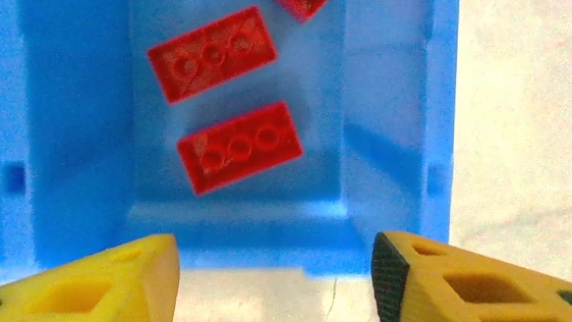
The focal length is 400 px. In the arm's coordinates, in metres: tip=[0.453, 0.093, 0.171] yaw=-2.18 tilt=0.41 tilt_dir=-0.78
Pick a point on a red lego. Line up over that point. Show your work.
Red lego: pixel (258, 141)
Going straight down, the gripper lands at: (257, 155)
Error right in the picture ≈ 0.000 m
Error up in the picture ≈ 0.009 m
Picture right, in the arm's axes = (cos(yaw), sin(yaw)) = (cos(-2.18), sin(-2.18)) = (-0.572, -0.820)
Picture up, in the arm's axes = (-sin(yaw), cos(yaw)) = (0.820, -0.572)
Move = error right * picture right + error up * picture up = 0.000 * (-0.572, -0.820) + 0.009 * (0.820, -0.572) = (0.007, -0.005) m
Target = tip + move = (0.453, 0.093) + (0.007, -0.005) = (0.460, 0.088) m
Distance to move = sqrt(0.007^2 + (-0.005)^2) = 0.009 m
Lined up before the move (within 0.02 m)? 0.009 < 0.02, so yes
